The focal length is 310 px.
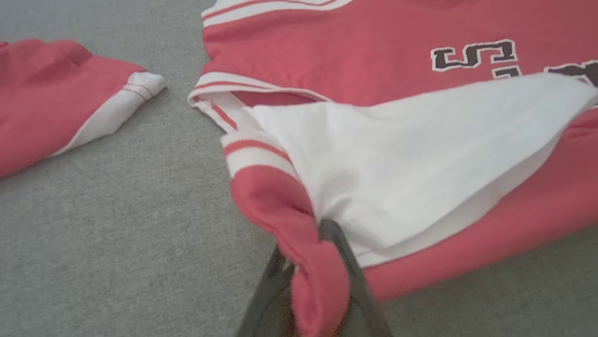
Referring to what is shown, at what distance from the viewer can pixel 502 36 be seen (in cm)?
22.4

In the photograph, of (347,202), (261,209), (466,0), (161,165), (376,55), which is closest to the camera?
(261,209)

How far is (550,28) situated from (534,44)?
0.032m

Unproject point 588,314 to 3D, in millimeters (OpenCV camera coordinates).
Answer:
(138, 69, 131)

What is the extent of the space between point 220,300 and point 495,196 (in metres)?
0.120

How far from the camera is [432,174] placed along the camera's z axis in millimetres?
117

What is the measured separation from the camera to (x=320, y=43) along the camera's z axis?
0.213 metres

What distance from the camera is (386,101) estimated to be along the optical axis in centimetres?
18.5

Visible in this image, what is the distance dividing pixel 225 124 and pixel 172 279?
0.085m

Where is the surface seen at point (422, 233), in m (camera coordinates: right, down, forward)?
(0.044, 0.023, 0.107)

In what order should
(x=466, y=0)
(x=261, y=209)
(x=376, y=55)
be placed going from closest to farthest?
(x=261, y=209)
(x=376, y=55)
(x=466, y=0)

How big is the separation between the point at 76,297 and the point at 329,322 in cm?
12.3

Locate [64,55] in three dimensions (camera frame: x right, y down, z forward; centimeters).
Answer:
(-14.5, -7.0, 20.2)

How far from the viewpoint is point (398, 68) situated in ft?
0.656

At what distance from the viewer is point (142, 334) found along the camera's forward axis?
123 mm

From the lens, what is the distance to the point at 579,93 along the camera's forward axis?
4.70 inches

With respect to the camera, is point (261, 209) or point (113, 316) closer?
point (261, 209)

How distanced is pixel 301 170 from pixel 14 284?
13.8cm

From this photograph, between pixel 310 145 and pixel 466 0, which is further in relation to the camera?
pixel 466 0

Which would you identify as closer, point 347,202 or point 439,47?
point 347,202

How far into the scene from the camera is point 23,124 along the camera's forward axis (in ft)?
0.540

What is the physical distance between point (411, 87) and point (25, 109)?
21.7 cm

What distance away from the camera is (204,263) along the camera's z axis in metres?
0.138
